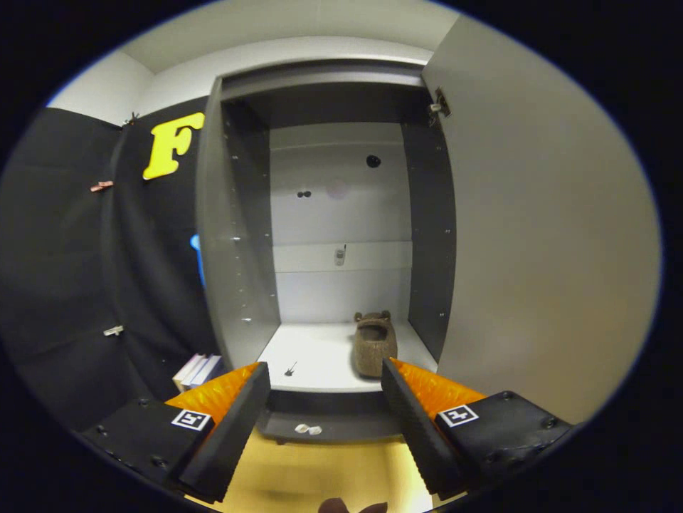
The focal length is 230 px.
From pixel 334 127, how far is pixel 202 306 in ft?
2.381

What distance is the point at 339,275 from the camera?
0.584 meters

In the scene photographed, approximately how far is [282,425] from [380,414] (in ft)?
0.745

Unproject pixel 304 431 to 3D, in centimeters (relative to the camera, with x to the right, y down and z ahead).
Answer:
(-7.3, 43.2, 36.2)

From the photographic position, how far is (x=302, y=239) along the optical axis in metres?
0.571

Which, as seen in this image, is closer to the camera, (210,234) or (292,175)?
(210,234)

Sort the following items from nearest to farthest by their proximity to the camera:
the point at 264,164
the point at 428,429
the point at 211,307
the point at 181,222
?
1. the point at 428,429
2. the point at 211,307
3. the point at 264,164
4. the point at 181,222

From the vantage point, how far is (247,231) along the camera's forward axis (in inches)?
16.16

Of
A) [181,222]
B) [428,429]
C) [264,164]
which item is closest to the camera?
[428,429]

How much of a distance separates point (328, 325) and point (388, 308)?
166 mm

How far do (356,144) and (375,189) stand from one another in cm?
14.2

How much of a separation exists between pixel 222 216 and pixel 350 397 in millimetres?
549

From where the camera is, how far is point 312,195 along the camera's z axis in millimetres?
552

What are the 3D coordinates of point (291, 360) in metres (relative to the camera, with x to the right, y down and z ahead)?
(-0.094, 0.228, 0.397)

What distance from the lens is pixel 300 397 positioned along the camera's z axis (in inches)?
19.15

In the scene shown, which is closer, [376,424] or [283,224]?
[376,424]

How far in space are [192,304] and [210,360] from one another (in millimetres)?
257

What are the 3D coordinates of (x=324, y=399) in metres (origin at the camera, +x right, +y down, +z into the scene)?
(-0.036, 0.410, 0.483)

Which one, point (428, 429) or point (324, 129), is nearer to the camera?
point (428, 429)

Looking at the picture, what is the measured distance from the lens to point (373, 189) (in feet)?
1.789

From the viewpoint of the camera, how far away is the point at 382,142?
520mm

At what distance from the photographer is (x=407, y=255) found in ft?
1.861

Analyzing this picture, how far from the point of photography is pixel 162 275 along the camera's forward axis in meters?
0.610
